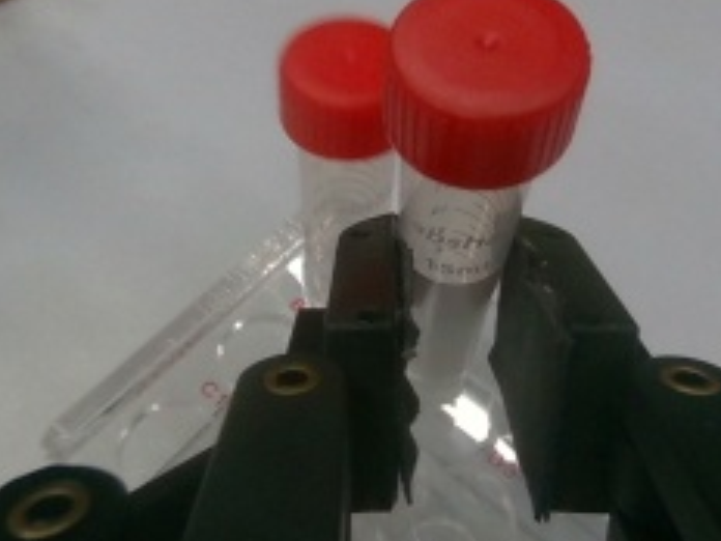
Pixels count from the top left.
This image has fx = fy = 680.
Q: Depth to the spot at [309, 116], please. Reply in plain English.
A: The camera is separated from the spot at [309, 116] by 9.5 cm.
Q: From where this photo was taken, how far away is the spot at [85, 113]? Reply in plain English.
A: The depth of the spot at [85, 113] is 26.7 cm.
Q: Which one's further back, the spot at [703, 48] or the spot at [390, 318]? Reply in plain English.
A: Depth comparison of the spot at [703, 48] and the spot at [390, 318]: the farther is the spot at [703, 48].
